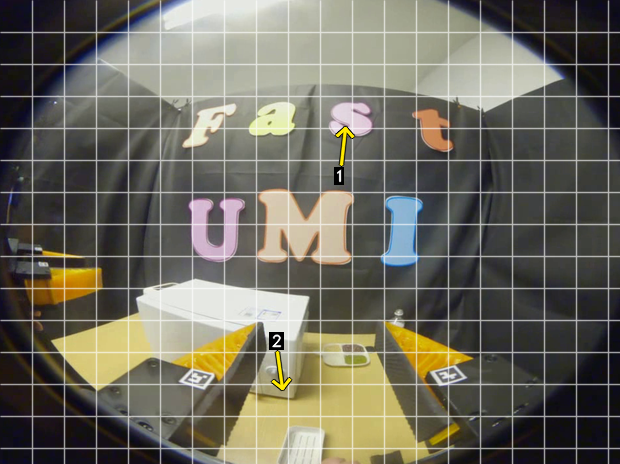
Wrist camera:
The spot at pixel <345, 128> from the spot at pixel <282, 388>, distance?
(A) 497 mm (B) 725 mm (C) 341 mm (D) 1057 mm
(D) 1057 mm

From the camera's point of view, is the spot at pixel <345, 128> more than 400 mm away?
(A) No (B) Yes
(B) Yes

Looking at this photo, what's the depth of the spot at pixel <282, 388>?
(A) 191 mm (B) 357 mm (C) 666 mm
(B) 357 mm

